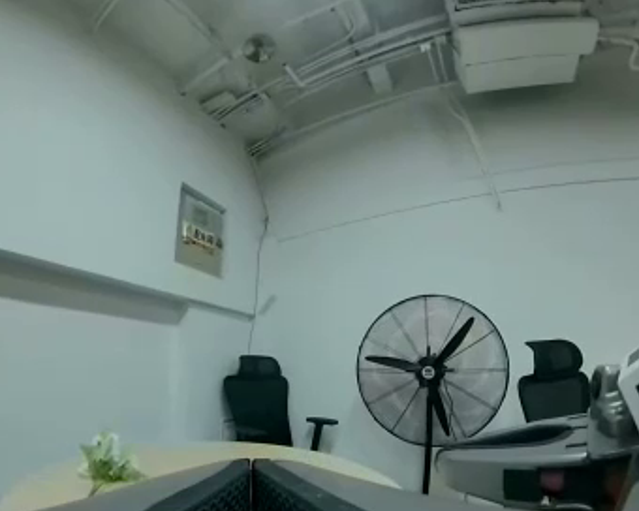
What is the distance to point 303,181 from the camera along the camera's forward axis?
259.3cm

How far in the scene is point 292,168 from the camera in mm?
2676

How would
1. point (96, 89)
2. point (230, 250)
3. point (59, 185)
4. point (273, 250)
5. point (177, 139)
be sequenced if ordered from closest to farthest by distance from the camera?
point (59, 185), point (96, 89), point (177, 139), point (230, 250), point (273, 250)

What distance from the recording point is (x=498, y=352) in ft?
4.357

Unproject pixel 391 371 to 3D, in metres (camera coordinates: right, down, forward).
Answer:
(0.427, 0.628, 1.525)

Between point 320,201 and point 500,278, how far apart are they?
1.460 metres

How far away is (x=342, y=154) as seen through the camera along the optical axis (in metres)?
2.521

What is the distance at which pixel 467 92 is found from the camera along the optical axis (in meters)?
2.097

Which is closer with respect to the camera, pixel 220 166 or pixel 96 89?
pixel 96 89

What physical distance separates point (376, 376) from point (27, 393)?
5.837 ft

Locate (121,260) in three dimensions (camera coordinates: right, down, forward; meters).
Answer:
(-0.966, -0.016, 1.193)

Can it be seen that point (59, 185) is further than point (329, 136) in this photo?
No

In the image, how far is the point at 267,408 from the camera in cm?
177.4

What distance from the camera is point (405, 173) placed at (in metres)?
2.270

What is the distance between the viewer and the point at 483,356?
1.353 meters

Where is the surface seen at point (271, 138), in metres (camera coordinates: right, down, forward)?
(-0.411, -1.113, 2.647)

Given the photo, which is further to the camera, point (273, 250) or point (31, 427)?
point (273, 250)

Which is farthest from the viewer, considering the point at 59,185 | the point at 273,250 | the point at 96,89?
the point at 273,250

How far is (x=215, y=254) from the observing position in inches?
76.80

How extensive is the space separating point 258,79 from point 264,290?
5.516 feet

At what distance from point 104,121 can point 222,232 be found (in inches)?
43.50

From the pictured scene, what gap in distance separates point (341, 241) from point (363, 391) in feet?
3.806

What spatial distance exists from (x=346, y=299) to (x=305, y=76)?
5.683ft
